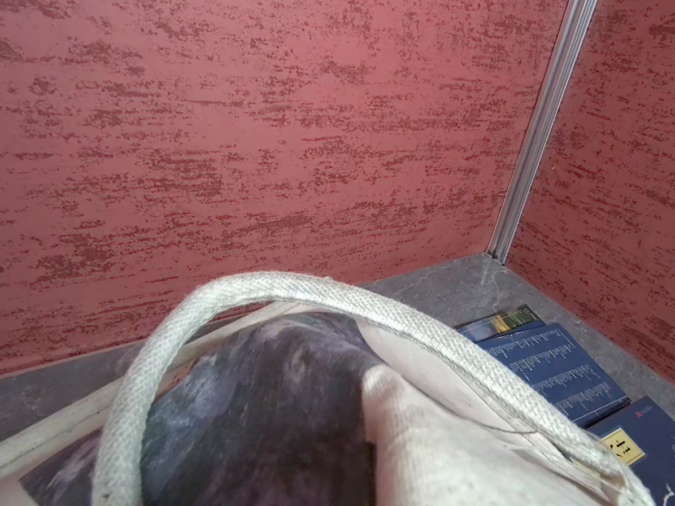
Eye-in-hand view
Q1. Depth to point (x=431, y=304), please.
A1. 0.65 m

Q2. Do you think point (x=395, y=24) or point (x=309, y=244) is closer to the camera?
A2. point (x=395, y=24)

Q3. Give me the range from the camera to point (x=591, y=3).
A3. 0.62 m

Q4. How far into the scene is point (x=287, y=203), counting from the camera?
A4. 0.55 m

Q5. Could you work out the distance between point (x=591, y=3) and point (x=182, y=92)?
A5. 0.69 m

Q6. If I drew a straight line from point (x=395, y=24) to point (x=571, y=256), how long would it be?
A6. 0.55 m

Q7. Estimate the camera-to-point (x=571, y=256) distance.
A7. 0.73 m

